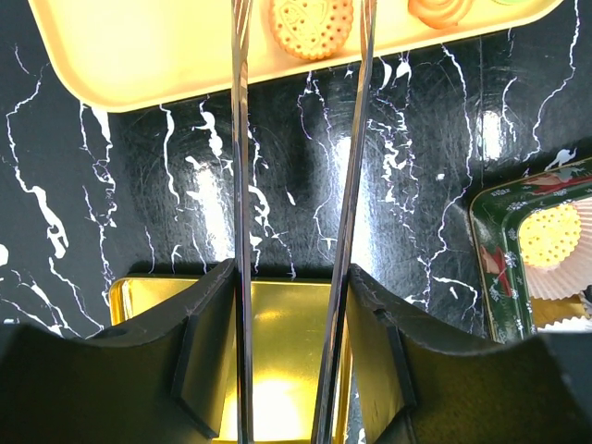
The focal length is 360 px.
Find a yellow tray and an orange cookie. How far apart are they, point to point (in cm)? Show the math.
Yellow tray: at (289, 309), depth ≈ 26.8 cm
Orange cookie: at (309, 28), depth ≈ 20.5 cm
Offset across the image ≈ 17.6 cm
Depth offset = 26.8 - 20.5 = 6.3 cm
Distance = √(offset across the image² + depth offset²) = √(17.6² + 6.3²) = 18.7 cm
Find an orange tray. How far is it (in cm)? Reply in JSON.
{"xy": [124, 55], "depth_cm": 21.8}
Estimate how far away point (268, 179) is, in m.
0.243
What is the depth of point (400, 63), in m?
0.223
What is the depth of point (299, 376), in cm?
28.5
